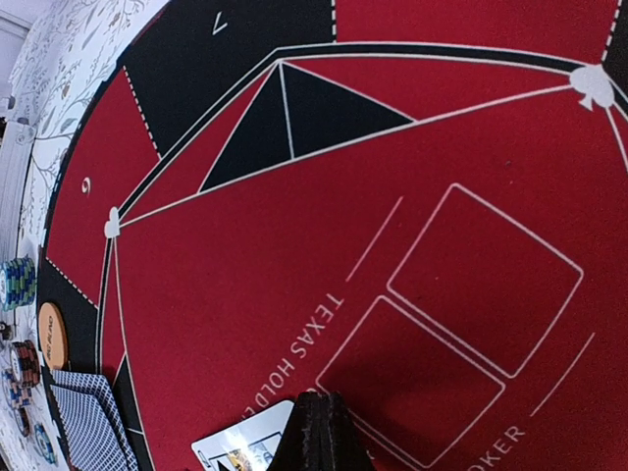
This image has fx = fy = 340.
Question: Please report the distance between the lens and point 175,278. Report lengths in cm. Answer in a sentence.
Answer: The z-distance from the camera to point 175,278 is 12.4 cm.

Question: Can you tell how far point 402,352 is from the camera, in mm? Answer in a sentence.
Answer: Point 402,352 is at a depth of 87 mm.

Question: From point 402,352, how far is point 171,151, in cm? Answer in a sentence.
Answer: A string stretched from point 402,352 to point 171,151 would measure 11.9 cm.

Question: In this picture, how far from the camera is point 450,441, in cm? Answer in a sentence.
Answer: The estimated depth of point 450,441 from the camera is 7.8 cm.

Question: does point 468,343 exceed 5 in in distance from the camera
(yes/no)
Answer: No.

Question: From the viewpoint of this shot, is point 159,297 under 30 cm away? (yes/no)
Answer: Yes.

